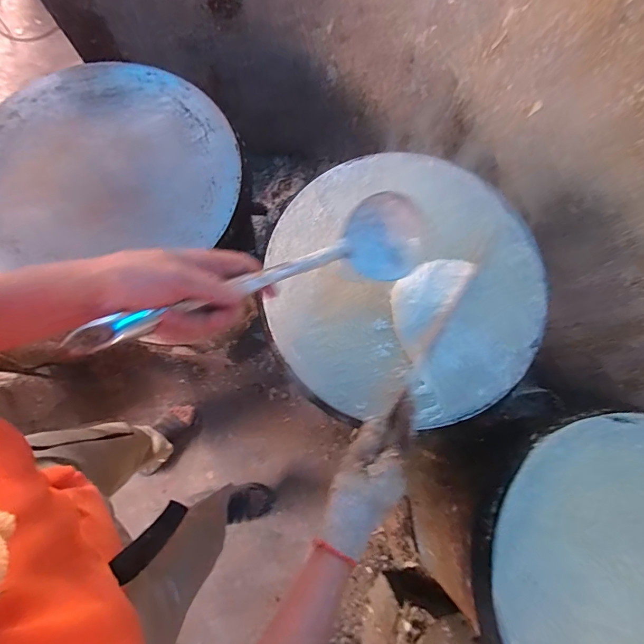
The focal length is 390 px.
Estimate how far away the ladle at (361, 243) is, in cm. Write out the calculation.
Edge pixels: (72, 353), (412, 202)
Physical size ≈ 34.6 cm
Apparent size = √((412 − 72)² + (353 − 202)²) = 372 px
Depth = focal length × physical size / apparent size = 390 × 34.6 / 372 = 36.3 cm
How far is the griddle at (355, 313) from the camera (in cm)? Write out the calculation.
Edge pixels: (262, 304), (547, 304)
Physical size ≈ 37.0 cm
Apparent size = 547 − 262 = 285 px
Depth = focal length × physical size / apparent size = 390 × 37.0 / 285 = 50.6 cm
